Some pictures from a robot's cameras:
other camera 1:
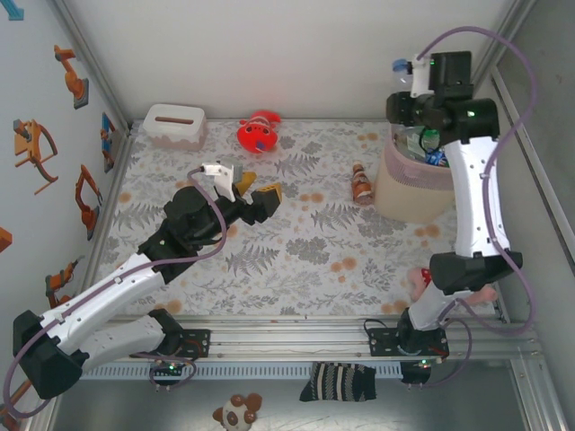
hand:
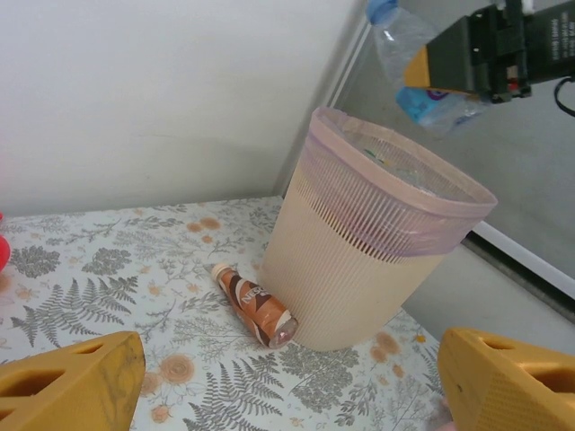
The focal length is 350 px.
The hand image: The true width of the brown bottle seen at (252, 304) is 0.054 meters.
